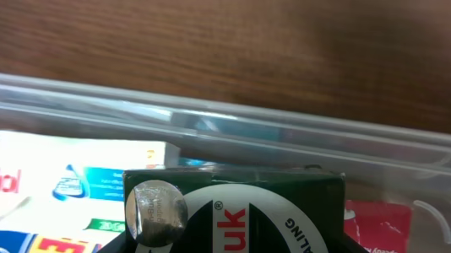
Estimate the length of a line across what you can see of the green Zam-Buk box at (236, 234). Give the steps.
Physical span ≈ 6.0 cm
Endpoints: (127, 234), (342, 234)
Span in the image = 342 - 127 = 215 px
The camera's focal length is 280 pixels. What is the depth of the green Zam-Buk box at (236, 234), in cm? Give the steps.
Distance = focal length * physical span / span in the image = 280 * 6.0 / 215 = 7.8 cm
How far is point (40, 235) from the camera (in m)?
0.133
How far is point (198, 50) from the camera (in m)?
0.203
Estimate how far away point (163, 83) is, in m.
0.201
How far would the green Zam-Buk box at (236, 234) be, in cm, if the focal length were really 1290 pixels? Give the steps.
Distance = focal length * physical span / span in the image = 1290 * 6.0 / 215 = 36.0 cm
